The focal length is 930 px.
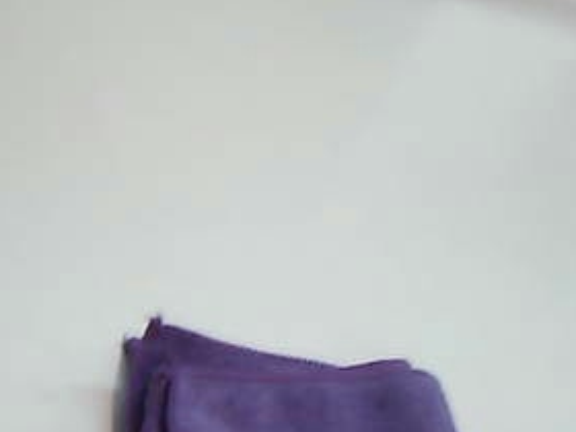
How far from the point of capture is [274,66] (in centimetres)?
57.0

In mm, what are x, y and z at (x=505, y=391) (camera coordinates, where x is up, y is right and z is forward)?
(-87, 107, 470)

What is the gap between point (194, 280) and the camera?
0.428 meters

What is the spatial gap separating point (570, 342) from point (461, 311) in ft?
0.229

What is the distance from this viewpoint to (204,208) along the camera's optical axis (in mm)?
462

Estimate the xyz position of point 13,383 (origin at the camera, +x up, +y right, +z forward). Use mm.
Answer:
(-64, -105, 352)

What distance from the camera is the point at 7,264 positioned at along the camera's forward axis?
0.387 meters

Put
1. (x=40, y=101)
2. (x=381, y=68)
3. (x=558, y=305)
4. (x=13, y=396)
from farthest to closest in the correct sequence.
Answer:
(x=381, y=68) > (x=558, y=305) > (x=40, y=101) > (x=13, y=396)

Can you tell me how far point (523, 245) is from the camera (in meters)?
0.561

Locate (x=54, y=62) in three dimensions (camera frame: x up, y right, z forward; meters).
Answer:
(0.081, -0.123, 0.485)

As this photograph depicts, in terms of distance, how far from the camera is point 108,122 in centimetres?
47.3

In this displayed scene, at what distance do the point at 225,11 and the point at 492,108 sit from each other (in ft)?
0.654

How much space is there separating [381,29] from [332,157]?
0.162 metres

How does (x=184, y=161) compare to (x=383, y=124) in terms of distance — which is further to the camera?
(x=383, y=124)

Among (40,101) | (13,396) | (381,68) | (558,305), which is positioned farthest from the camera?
(381,68)

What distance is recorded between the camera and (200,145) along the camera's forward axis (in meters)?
0.493

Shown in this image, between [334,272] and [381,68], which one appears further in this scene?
[381,68]

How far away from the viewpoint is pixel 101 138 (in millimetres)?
462

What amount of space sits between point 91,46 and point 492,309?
0.261 metres

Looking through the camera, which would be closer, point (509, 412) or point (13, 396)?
point (13, 396)

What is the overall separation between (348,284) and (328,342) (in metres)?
0.042

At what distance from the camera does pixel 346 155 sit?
542 millimetres

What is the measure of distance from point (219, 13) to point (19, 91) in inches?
6.60
